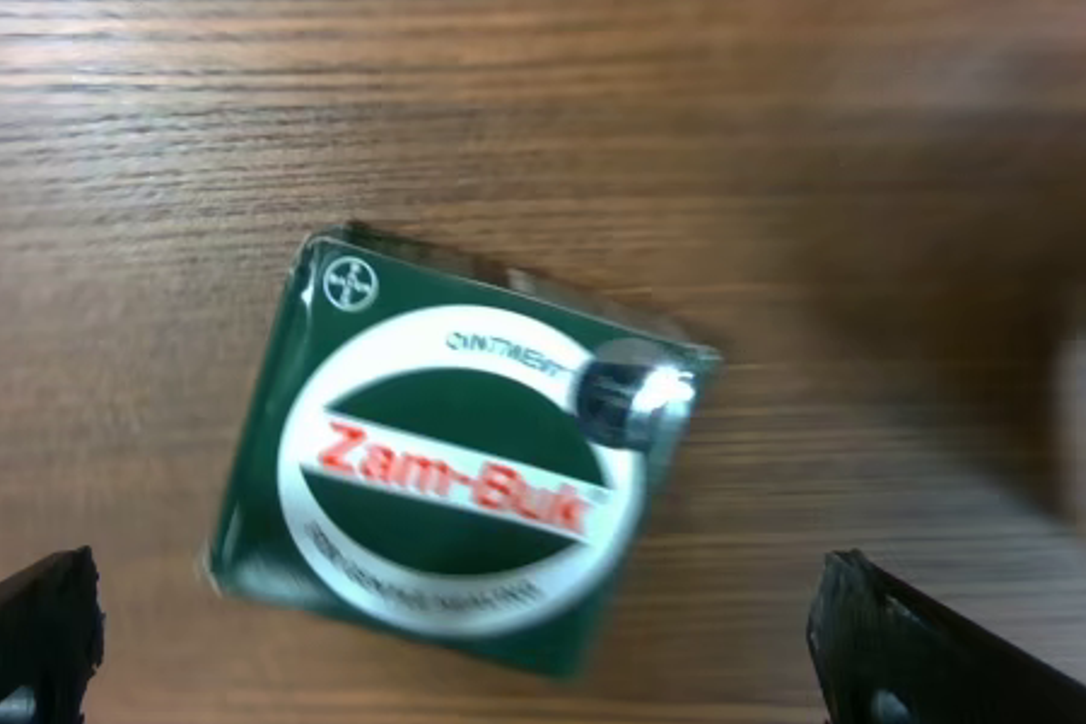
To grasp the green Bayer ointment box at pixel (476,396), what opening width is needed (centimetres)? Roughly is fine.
About 6 cm.
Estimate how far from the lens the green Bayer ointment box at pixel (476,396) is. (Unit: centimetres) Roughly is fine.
12 cm or so.
